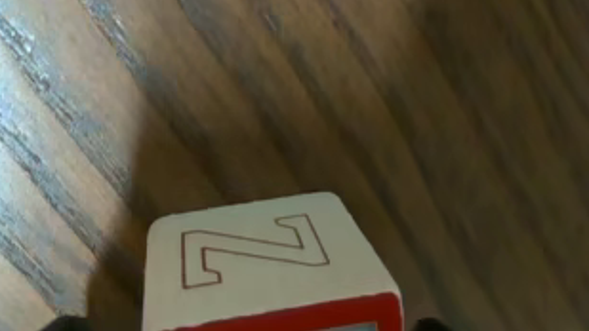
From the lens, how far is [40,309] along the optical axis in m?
0.099

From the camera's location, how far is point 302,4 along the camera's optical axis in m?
0.091

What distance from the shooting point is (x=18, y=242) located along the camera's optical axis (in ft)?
0.309

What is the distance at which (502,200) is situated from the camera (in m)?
0.109

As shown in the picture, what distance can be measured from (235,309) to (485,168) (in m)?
0.054

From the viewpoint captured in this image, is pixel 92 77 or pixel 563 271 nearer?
pixel 92 77

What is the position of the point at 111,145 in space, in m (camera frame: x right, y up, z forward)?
(-0.028, 0.003, 0.092)

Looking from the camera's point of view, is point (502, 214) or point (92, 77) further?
point (502, 214)

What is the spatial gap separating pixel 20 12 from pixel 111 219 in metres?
0.034

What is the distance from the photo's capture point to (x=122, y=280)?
0.100m

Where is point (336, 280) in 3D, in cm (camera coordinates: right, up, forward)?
(0.5, -1.4, 7.6)

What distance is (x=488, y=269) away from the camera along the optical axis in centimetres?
11.3

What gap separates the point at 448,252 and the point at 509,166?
0.018 m

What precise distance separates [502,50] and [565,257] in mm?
41

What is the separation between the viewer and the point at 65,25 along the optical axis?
85 mm

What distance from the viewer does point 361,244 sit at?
0.278 feet

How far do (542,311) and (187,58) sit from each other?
0.080 metres

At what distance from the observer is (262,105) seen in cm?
9.5

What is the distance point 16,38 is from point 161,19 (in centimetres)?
2.1

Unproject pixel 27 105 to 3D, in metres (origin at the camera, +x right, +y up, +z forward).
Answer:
(-0.039, 0.009, 0.087)

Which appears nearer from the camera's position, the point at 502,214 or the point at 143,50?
the point at 143,50
